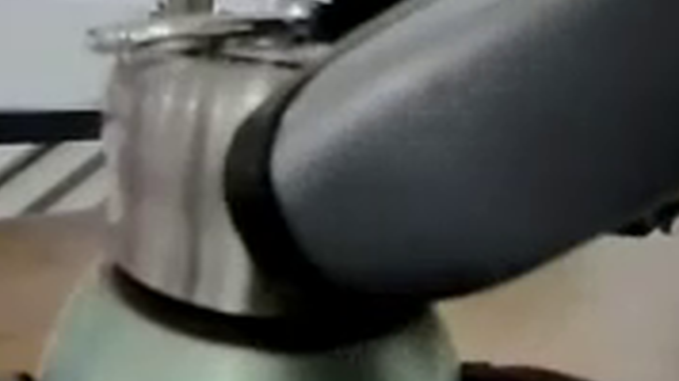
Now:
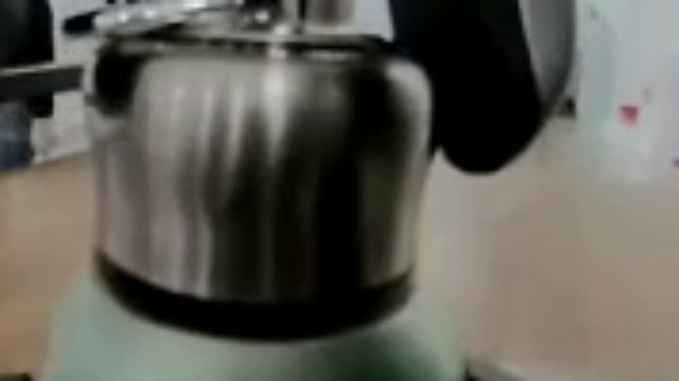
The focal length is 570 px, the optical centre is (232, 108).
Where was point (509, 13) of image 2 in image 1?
moved
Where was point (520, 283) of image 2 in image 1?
out of view
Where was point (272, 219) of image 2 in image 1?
moved
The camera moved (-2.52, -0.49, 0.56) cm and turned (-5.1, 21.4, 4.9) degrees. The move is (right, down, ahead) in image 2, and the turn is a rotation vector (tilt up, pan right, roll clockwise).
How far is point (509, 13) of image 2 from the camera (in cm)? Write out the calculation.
In image 1: it moved, so can't triangulate
Depth: about 7.0 cm
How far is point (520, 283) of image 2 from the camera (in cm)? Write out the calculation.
In image 1: out of view, so can't triangulate
Depth: about 28.4 cm
